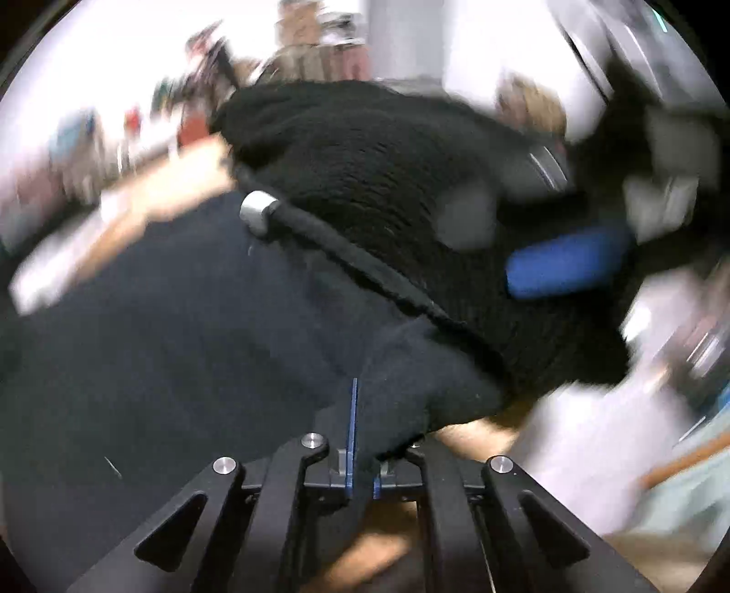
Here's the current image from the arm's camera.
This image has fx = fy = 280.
Question: Guess how far the surface at (138, 214) is from the lens. (in metres) A rough figure will do.
Answer: about 0.32 m

Question: In this picture, how far from the camera is the surface at (139, 335) in metres? A rough figure will do.
Answer: about 0.14 m

Question: Verify: the surface at (336, 478) has smaller depth from the camera than the surface at (244, 324). Write 1 for yes and 0 for no.
Answer: 1

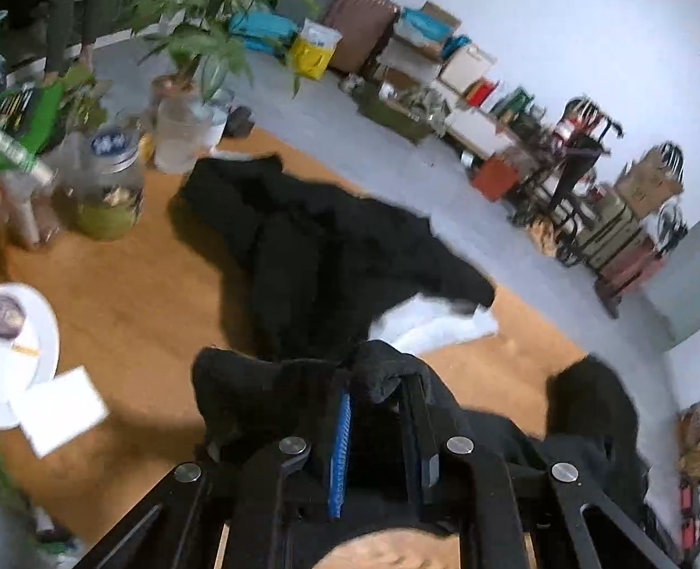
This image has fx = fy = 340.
Question: Guess how far the surface at (429, 194) is from the lens. (in metres) A rough figure will do.
Answer: about 1.77 m

Question: In this picture, how far from the camera is the surface at (631, 106) in metres? A rough figure will do.
Answer: about 1.75 m

Question: Verify: the surface at (321, 293) has smaller depth from the camera than the surface at (545, 330). Write 1 for yes and 0 for no.
Answer: 1

